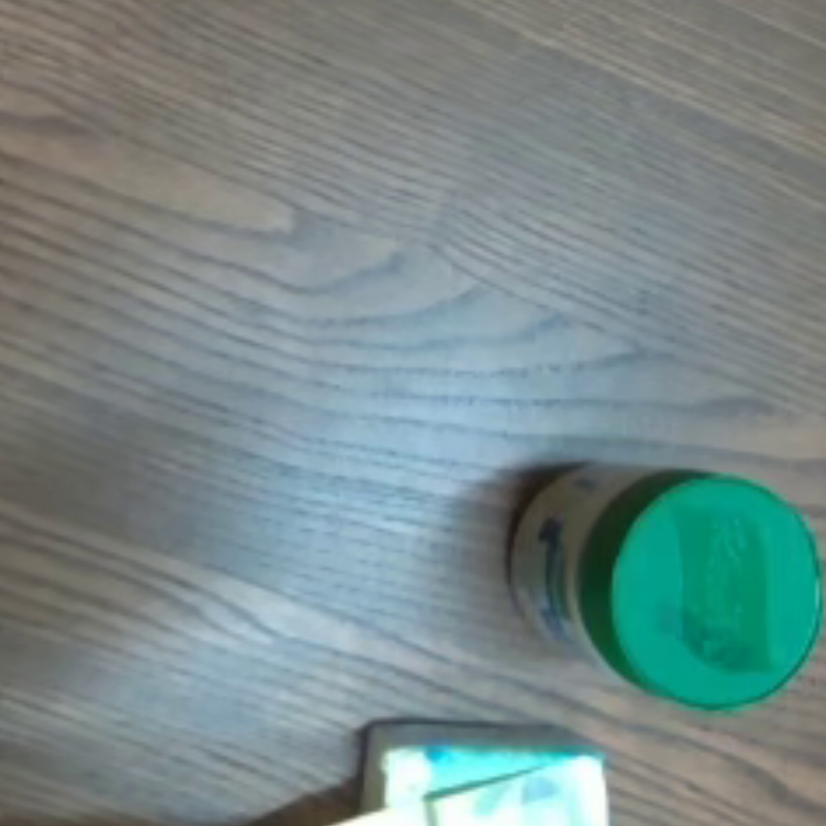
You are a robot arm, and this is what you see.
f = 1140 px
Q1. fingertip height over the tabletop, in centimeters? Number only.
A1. 28.0

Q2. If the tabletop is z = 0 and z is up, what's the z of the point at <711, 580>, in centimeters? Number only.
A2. 8.5

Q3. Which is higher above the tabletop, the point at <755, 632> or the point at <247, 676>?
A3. point at <755, 632>

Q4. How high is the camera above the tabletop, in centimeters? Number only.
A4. 37.5

